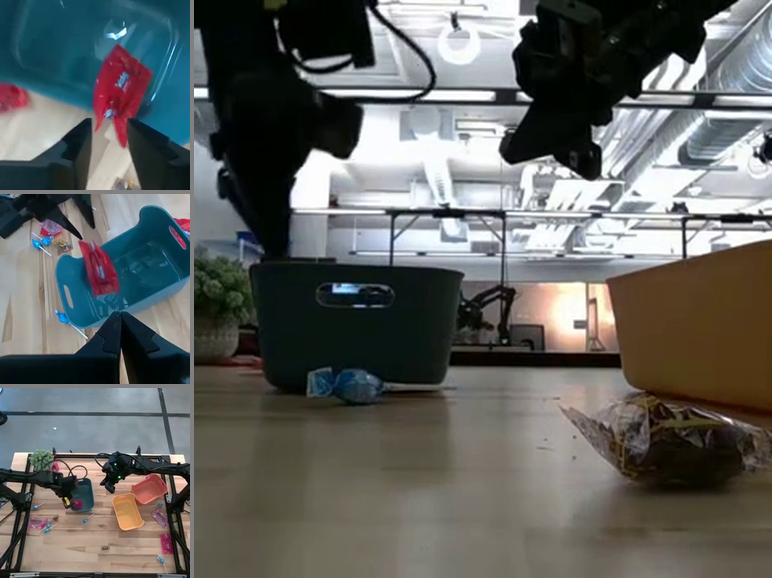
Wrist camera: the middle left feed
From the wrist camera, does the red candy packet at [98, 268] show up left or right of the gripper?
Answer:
Left
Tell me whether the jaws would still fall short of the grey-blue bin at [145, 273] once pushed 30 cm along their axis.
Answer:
No
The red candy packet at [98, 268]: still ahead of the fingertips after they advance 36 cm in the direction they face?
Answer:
No
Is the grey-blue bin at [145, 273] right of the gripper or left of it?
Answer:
Right
